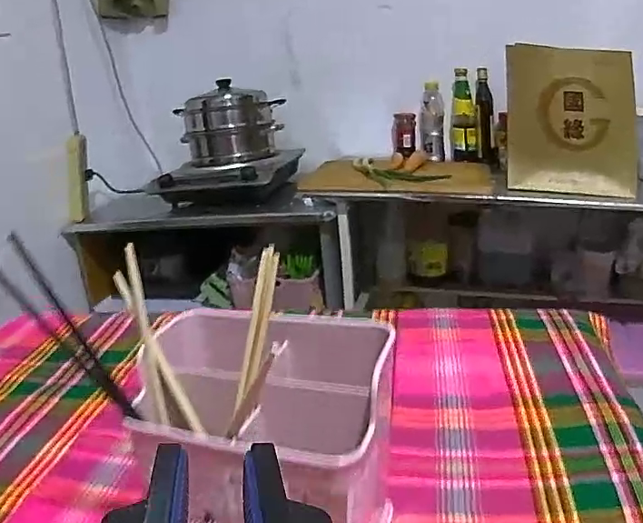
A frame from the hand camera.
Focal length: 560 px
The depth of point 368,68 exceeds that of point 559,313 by 3.0 feet.
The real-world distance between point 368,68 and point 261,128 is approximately 1.3 feet.
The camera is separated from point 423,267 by 5.1 feet.
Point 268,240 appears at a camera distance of 4.5 feet.
